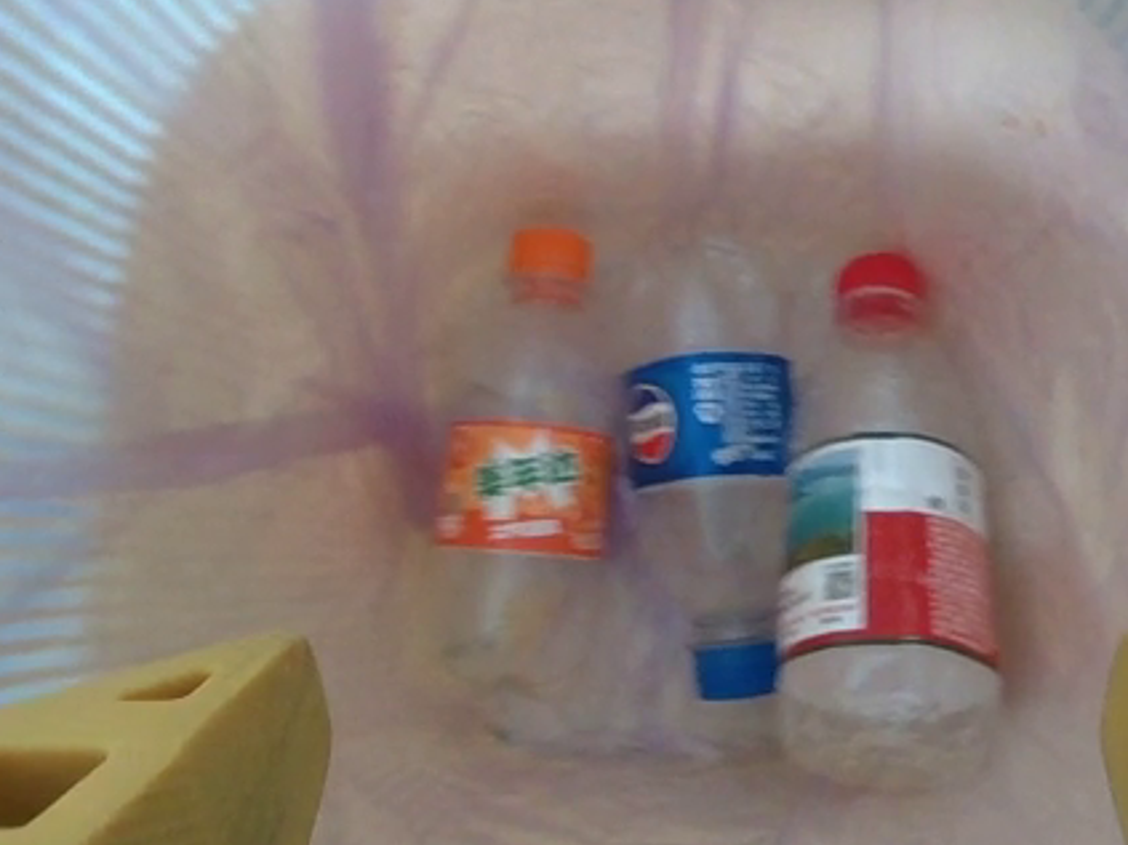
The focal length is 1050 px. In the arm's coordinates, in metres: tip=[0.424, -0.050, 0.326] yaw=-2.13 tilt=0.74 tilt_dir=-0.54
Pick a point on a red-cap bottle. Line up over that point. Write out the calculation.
Red-cap bottle: pixel (892, 547)
Going straight down, the gripper lands at: (723, 629)
Gap right in the picture ≈ 0.048 m
Gap up in the picture ≈ 0.023 m
Picture right, in the arm's axes = (cos(yaw), sin(yaw)) = (cos(-2.13), sin(-2.13)) = (-0.531, -0.848)
Picture up, in the arm's axes = (-sin(yaw), cos(yaw)) = (0.848, -0.531)
Move = gap right × picture right + gap up × picture up = 0.048 × (-0.531, -0.848) + 0.023 × (0.848, -0.531) = (-0.006, -0.053) m
New position = tip + move = (0.424, -0.050) + (-0.006, -0.053) = (0.418, -0.103) m
Length of the move = √((-0.006)² + (-0.053)²) = 0.053 m
Lined up to begin with (within 0.02 m)? 0.053 ≥ 0.02, so no
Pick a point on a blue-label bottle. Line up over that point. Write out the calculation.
Blue-label bottle: pixel (708, 449)
Going straight down, the gripper lands at: (723, 629)
Gap right in the picture ≈ -0.005 m
Gap up in the picture ≈ 0.057 m
Picture right, in the arm's axes = (cos(yaw), sin(yaw)) = (cos(-2.13), sin(-2.13)) = (-0.531, -0.848)
Picture up, in the arm's axes = (-sin(yaw), cos(yaw)) = (0.848, -0.531)
Move = gap right × picture right + gap up × picture up = -0.005 × (-0.531, -0.848) + 0.057 × (0.848, -0.531) = (0.051, -0.026) m
New position = tip + move = (0.424, -0.050) + (0.051, -0.026) = (0.475, -0.076) m
Length of the move = √(0.051² + (-0.026)²) = 0.057 m
Lined up to begin with (within 0.02 m)? 0.057 ≥ 0.02, so no
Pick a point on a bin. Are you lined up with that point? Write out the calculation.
Bin: pixel (97, 14)
Going straight down, the gripper lands at: (723, 629)
Gap right in the picture ≈ -0.111 m
Gap up in the picture ≈ 0.108 m
Picture right, in the arm's axes = (cos(yaw), sin(yaw)) = (cos(-2.13), sin(-2.13)) = (-0.531, -0.848)
Picture up, in the arm's axes = (-sin(yaw), cos(yaw)) = (0.848, -0.531)
Move = gap right × picture right + gap up × picture up = -0.111 × (-0.531, -0.848) + 0.108 × (0.848, -0.531) = (0.151, 0.037) m
New position = tip + move = (0.424, -0.050) + (0.151, 0.037) = (0.575, -0.013) m
Length of the move = √(0.151² + 0.037²) = 0.155 m
Lined up (within 0.02 m)? 0.155 ≥ 0.02, so no
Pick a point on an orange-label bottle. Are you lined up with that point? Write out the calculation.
Orange-label bottle: pixel (524, 478)
Going straight down, the gripper lands at: (723, 629)
Gap right in the picture ≈ -0.065 m
Gap up in the picture ≈ 0.047 m
Picture right, in the arm's axes = (cos(yaw), sin(yaw)) = (cos(-2.13), sin(-2.13)) = (-0.531, -0.848)
Picture up, in the arm's axes = (-sin(yaw), cos(yaw)) = (0.848, -0.531)
Move = gap right × picture right + gap up × picture up = -0.065 × (-0.531, -0.848) + 0.047 × (0.848, -0.531) = (0.074, 0.030) m
New position = tip + move = (0.424, -0.050) + (0.074, 0.030) = (0.498, -0.020) m
Length of the move = √(0.074² + 0.030²) = 0.080 m
Lined up (within 0.02 m)? 0.080 ≥ 0.02, so no
